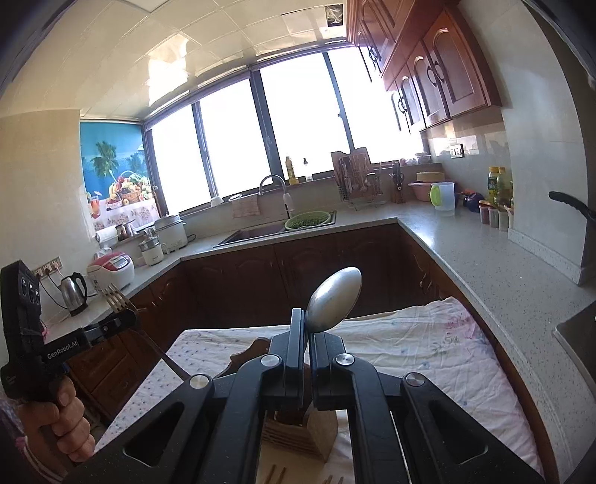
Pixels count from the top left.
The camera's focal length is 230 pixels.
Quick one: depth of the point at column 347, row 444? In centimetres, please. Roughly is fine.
24 centimetres
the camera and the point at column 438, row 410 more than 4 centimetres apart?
yes
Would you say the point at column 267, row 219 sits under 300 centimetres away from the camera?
yes
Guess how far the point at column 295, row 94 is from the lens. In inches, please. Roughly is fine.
64 inches
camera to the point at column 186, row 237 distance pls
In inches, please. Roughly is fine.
72 inches
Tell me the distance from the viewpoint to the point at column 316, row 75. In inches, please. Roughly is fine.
60 inches
